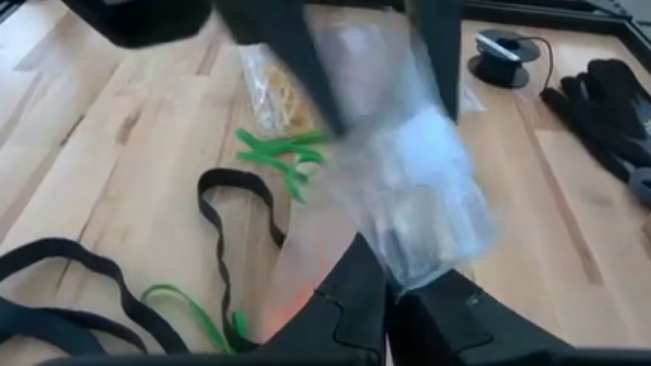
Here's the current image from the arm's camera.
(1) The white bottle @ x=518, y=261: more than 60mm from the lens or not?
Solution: I can't find the white bottle in this picture.
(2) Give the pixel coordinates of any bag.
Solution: x=412, y=244
